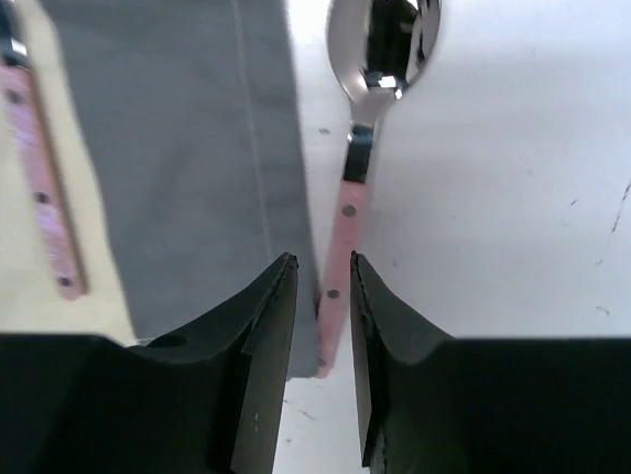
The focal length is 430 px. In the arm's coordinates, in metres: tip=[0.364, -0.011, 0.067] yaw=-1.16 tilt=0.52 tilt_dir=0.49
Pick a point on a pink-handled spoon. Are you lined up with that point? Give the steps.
Pink-handled spoon: pixel (349, 193)
Spot straight below the gripper: (332, 209)
Offset right in the picture ≈ 0.008 m
Offset up in the picture ≈ 0.008 m
Picture right, in the arm's axes = (cos(yaw), sin(yaw)) = (cos(-1.16), sin(-1.16)) = (0.399, -0.917)
Picture up, in the arm's axes = (-sin(yaw), cos(yaw)) = (0.917, 0.399)
Move = offset right × picture right + offset up × picture up = 0.008 × (0.399, -0.917) + 0.008 × (0.917, 0.399) = (0.011, -0.004) m
New position = tip + move = (0.364, -0.011) + (0.011, -0.004) = (0.375, -0.015) m
Length of the move = √(0.011² + (-0.004)²) = 0.012 m
Lined up (within 0.02 m)? 0.012 < 0.02, so yes
